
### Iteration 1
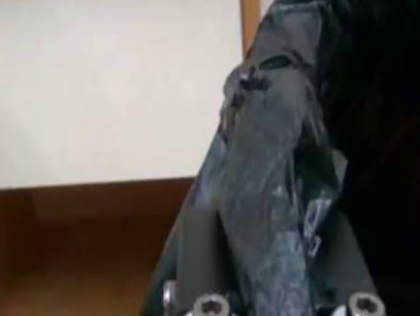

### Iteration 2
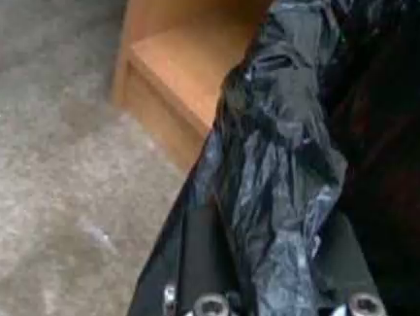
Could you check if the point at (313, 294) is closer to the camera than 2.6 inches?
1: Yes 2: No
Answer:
2
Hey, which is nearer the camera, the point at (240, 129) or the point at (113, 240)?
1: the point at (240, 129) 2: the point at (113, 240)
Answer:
1
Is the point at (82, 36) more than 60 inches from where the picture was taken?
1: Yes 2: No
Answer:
2
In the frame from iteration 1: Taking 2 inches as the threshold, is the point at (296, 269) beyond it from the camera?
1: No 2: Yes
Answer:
2
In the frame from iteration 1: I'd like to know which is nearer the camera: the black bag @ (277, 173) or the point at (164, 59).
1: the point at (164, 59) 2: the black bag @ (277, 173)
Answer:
2
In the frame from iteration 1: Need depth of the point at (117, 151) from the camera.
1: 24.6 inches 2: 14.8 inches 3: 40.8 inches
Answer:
2
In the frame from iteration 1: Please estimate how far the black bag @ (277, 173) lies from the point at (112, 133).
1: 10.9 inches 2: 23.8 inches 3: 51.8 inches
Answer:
1
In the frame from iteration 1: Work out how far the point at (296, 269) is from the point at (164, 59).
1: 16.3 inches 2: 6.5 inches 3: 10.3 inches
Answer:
3
